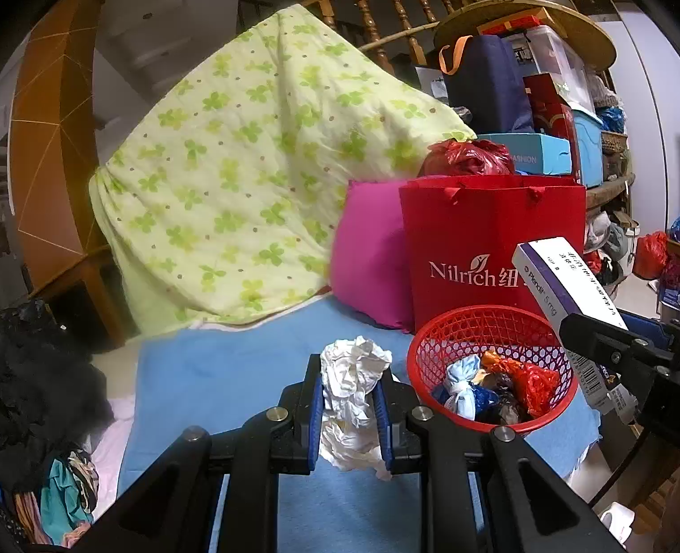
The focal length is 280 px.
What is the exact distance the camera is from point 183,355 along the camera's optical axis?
664 mm

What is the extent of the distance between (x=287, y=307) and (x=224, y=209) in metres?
0.47

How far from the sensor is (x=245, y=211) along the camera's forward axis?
1.03 meters

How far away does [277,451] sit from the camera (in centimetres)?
6.4

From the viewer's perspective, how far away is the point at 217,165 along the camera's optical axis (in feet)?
3.16

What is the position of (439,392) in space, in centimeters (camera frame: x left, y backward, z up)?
(-12.4, -30.3, -14.3)

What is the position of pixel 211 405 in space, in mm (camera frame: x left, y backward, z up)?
(289, -515, -284)

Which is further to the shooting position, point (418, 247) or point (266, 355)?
point (266, 355)

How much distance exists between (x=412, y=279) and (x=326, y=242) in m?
0.58

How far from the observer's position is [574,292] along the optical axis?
106 mm

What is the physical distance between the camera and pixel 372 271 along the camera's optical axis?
629mm

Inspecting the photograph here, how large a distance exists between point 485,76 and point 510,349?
0.74m

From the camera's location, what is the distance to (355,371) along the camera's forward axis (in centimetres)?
10.3

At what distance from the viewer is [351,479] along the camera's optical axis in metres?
0.31

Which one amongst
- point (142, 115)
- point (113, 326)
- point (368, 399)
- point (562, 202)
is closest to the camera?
point (368, 399)

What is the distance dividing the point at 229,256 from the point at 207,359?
1.504 ft

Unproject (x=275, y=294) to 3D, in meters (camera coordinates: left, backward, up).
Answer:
(0.234, -0.968, -0.063)

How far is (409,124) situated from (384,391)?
2.514 ft

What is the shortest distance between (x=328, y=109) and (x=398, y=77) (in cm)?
83.5

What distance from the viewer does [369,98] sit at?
0.73 m

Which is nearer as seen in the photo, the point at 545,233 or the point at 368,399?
the point at 368,399

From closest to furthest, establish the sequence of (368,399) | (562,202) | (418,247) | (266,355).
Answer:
1. (368,399)
2. (562,202)
3. (418,247)
4. (266,355)
